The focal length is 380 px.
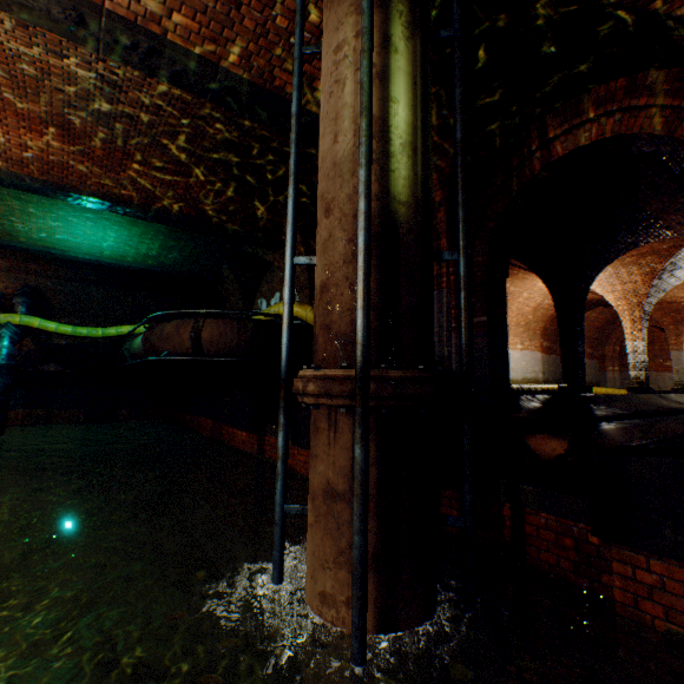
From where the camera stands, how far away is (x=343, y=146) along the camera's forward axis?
2974mm

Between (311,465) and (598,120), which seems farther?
(598,120)

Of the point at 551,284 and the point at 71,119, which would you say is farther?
the point at 551,284

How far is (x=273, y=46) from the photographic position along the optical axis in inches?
180

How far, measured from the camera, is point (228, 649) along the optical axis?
7.41 metres

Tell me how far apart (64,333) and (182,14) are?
486 inches

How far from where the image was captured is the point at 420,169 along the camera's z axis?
301cm

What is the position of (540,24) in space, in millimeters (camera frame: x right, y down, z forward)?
(2387, -3825, 4424)

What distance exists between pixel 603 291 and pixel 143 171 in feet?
48.8

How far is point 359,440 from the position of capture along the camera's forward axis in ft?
7.80

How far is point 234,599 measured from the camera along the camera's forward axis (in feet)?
9.60

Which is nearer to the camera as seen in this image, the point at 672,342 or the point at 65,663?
the point at 65,663

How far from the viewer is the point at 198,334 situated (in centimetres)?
841

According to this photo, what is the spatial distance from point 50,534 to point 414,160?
52.9 feet

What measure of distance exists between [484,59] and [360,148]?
380 centimetres

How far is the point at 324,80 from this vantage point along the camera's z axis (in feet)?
10.7

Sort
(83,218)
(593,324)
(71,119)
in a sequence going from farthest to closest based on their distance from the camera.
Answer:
(593,324)
(83,218)
(71,119)

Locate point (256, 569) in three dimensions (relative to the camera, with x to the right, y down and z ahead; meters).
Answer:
(-1.85, 4.90, 8.32)

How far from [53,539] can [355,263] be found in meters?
15.2

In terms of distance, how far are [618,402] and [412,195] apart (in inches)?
401

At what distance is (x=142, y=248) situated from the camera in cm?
1223

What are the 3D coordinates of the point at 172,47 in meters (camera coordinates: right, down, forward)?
(-2.02, -3.51, 4.39)

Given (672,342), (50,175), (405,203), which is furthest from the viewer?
(672,342)
